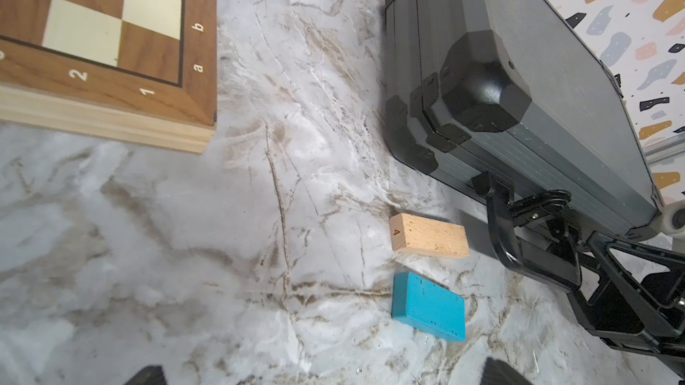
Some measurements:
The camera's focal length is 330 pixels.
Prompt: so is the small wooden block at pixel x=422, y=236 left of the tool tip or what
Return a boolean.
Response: false

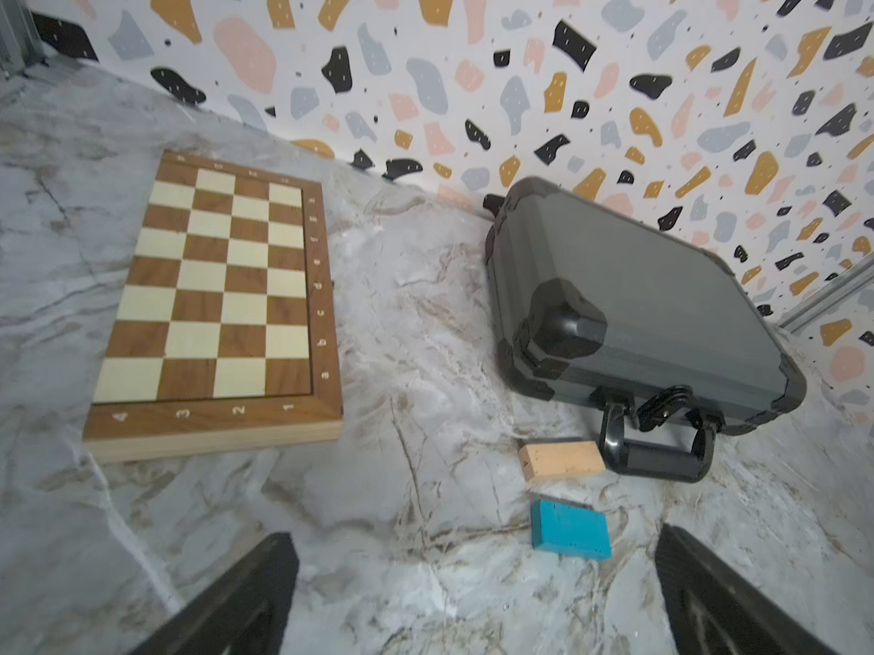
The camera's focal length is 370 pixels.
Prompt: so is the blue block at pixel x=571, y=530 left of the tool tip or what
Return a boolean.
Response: false

